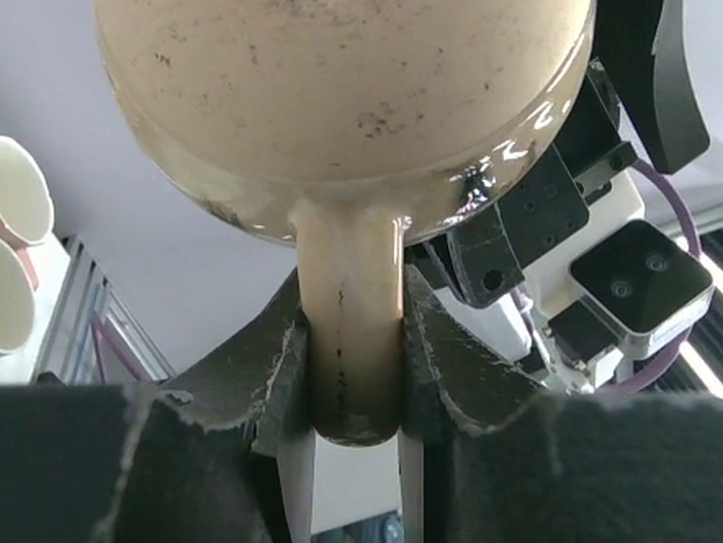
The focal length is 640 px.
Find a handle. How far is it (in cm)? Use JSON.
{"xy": [354, 305], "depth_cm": 11.1}
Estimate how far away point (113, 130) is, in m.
0.71
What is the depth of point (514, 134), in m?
0.11
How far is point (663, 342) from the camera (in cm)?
25.2
